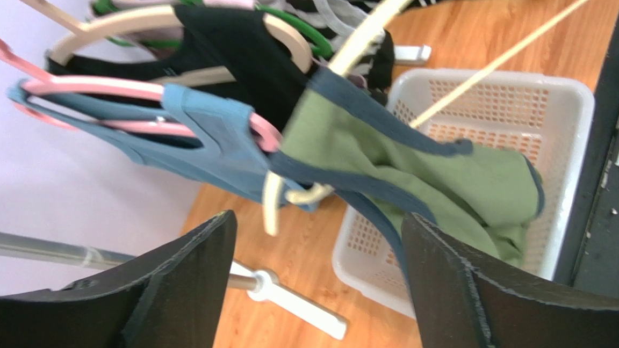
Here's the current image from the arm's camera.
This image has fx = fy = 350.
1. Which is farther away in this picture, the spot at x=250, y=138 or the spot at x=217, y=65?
The spot at x=217, y=65
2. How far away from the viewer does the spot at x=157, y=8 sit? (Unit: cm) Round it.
29 cm
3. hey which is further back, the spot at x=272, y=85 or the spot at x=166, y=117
The spot at x=166, y=117
